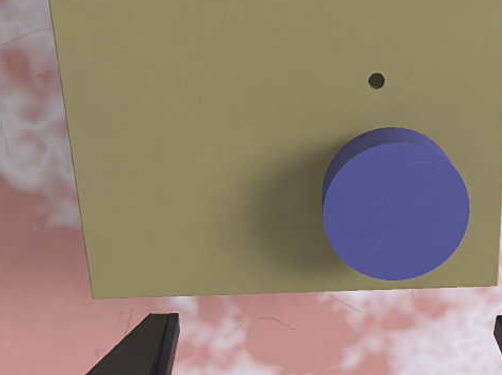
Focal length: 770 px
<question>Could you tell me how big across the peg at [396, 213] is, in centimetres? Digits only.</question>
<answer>4</answer>
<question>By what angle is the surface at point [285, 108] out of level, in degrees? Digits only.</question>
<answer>0</answer>
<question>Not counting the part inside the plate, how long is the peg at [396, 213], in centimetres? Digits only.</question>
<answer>2</answer>
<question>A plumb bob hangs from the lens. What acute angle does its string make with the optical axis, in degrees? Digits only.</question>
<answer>18</answer>
